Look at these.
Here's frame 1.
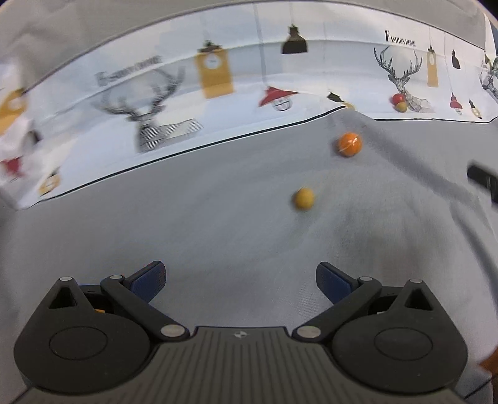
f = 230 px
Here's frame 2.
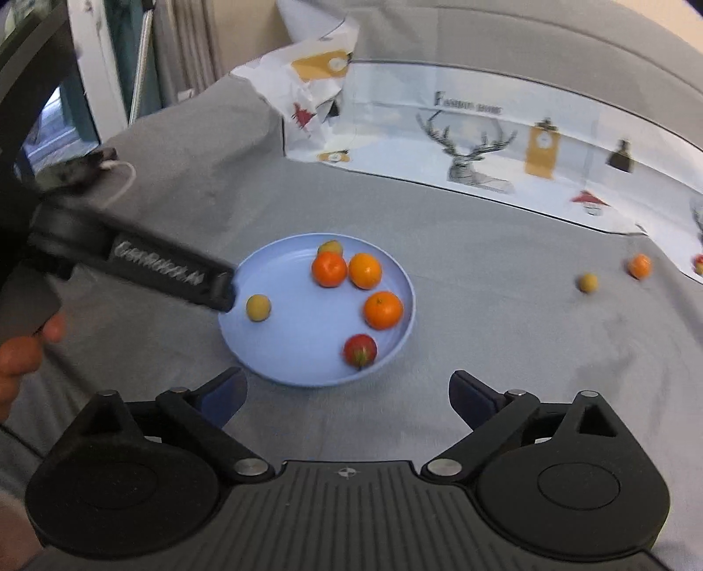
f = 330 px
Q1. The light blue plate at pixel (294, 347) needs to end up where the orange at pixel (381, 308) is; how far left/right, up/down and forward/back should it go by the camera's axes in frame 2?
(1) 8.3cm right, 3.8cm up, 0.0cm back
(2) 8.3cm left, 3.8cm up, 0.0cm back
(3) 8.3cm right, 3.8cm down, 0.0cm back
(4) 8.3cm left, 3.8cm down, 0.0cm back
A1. 1

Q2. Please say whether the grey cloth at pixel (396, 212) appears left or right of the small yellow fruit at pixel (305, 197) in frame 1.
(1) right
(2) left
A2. 1

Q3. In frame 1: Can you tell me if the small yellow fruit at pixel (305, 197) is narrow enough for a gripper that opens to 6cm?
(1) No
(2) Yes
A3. 2

